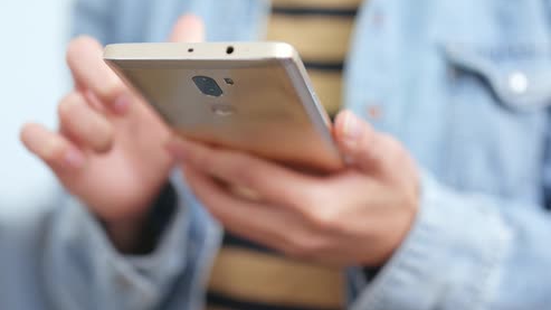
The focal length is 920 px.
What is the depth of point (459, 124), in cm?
57.3
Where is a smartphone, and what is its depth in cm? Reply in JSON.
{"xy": [234, 97], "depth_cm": 39.3}
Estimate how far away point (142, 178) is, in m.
0.513
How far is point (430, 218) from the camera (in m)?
0.497
